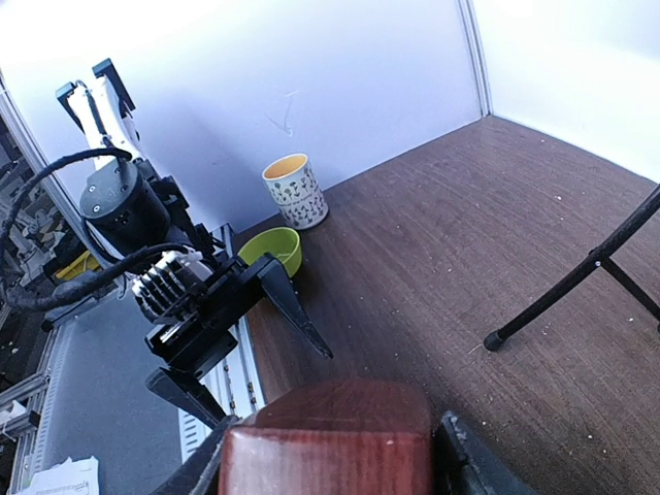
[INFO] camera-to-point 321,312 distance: 18.9 inches
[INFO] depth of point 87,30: 18.1 inches
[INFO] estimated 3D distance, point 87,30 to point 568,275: 32.6 inches
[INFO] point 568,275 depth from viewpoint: 10.1 inches
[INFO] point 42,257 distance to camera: 37.8 inches
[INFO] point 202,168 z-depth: 27.2 inches
